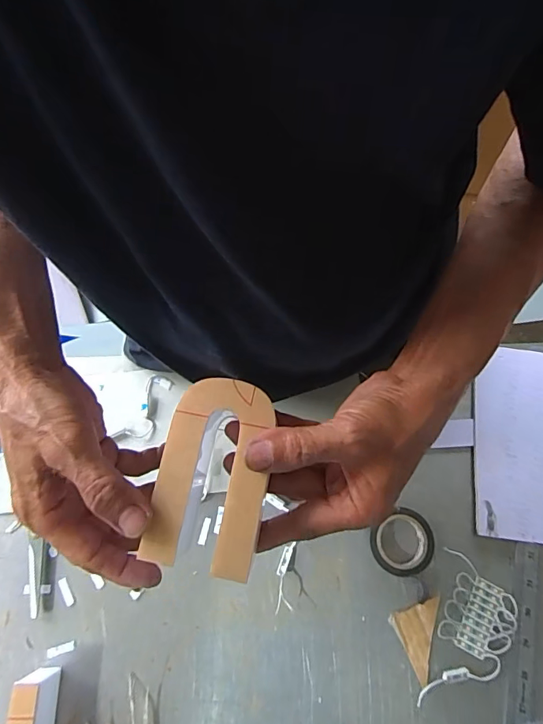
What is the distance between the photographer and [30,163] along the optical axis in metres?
0.23

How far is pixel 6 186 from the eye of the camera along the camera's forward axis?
237 millimetres

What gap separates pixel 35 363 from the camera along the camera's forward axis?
0.944 feet

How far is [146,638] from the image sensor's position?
1.432 feet

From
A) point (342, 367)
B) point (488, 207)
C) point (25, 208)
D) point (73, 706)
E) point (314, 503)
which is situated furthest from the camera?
point (73, 706)

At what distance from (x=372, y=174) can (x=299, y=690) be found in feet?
1.43

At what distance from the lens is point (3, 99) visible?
0.20 m

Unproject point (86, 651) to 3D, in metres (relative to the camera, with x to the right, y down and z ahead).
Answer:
(-0.171, 0.267, 0.433)

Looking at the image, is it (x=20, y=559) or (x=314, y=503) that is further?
(x=20, y=559)

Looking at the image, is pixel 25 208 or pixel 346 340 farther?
pixel 346 340

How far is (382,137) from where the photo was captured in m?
0.23

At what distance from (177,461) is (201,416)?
3.0 centimetres

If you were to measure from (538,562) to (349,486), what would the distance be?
0.29m

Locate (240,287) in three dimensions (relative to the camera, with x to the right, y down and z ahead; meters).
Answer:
(-0.019, -0.045, 0.275)

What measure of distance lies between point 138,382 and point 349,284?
11.90 inches

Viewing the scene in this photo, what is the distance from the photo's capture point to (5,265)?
30.7 centimetres

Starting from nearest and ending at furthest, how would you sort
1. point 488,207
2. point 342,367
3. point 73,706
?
point 488,207 → point 342,367 → point 73,706

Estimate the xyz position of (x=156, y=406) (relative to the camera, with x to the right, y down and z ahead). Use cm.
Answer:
(-12.5, 4.8, 50.0)

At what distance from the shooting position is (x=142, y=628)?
43.9 centimetres

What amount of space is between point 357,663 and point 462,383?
0.987 feet

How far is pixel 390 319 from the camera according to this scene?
354 mm

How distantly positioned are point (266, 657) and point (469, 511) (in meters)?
0.24

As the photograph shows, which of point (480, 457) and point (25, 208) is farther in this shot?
point (480, 457)
